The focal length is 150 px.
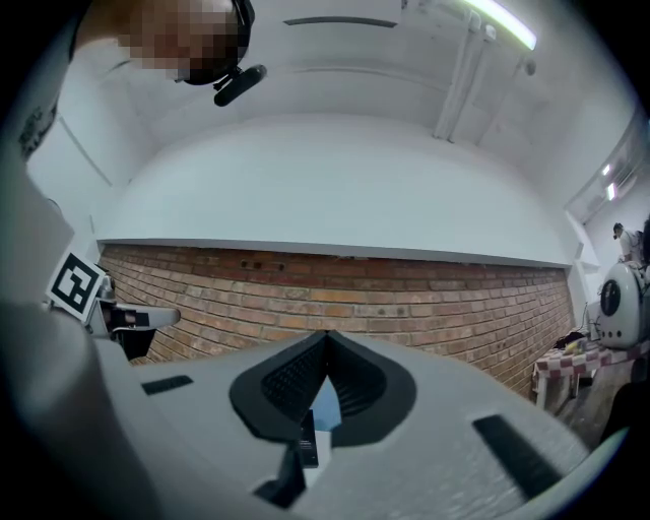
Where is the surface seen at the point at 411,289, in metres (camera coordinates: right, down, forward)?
(0.381, 0.149, 0.621)

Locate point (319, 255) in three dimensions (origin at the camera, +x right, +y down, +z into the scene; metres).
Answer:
(-0.030, -0.005, 0.710)

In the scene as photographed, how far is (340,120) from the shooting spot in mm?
1186

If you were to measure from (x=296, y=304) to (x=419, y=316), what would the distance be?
1.732ft

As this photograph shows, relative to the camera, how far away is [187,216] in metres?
0.68

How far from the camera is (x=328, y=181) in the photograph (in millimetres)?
742

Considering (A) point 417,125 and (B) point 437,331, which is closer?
(B) point 437,331

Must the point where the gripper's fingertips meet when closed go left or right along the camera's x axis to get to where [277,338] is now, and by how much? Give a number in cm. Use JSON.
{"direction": "left", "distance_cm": 18.3}

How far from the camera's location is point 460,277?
63.0 centimetres

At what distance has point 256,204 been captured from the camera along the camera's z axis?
68.4cm

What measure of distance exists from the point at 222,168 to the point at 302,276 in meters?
0.97

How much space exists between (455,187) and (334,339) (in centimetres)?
114.9

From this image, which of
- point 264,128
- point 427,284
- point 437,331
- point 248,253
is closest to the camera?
point 437,331

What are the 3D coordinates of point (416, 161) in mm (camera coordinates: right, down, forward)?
(615, -639, 850)

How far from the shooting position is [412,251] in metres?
0.57

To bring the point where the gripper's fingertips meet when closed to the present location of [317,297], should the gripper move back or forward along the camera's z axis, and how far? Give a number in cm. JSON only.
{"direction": "forward", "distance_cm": 51.8}

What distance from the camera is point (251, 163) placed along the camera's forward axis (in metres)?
0.87

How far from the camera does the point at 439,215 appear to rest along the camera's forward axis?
2.086 ft

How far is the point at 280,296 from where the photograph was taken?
24.72 inches

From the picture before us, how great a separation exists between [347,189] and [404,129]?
3.922 ft

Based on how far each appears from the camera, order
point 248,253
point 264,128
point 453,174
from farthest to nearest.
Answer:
1. point 264,128
2. point 453,174
3. point 248,253

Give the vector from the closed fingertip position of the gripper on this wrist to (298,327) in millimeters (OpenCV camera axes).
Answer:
(-103, 228, 462)

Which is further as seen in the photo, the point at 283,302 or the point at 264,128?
the point at 264,128

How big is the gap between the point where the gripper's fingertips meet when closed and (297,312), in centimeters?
53.2

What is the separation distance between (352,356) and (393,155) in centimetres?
116.9

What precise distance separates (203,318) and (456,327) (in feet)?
3.79

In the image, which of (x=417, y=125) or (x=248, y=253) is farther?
(x=417, y=125)
